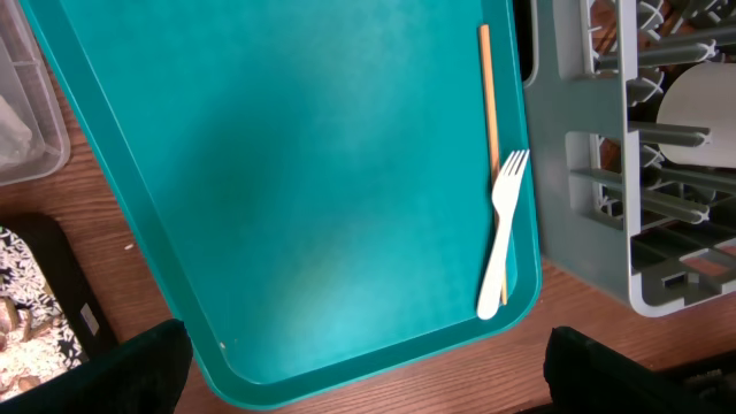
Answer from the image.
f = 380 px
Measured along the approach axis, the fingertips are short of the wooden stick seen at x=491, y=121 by 9 inches.
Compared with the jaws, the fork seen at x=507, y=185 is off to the right.
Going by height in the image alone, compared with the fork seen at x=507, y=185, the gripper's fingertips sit lower.
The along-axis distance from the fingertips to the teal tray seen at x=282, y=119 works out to 8 inches.
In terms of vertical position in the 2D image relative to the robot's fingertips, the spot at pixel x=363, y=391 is further down.
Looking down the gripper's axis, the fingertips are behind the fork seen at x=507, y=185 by 8 inches.
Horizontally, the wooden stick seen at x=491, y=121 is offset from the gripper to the right.
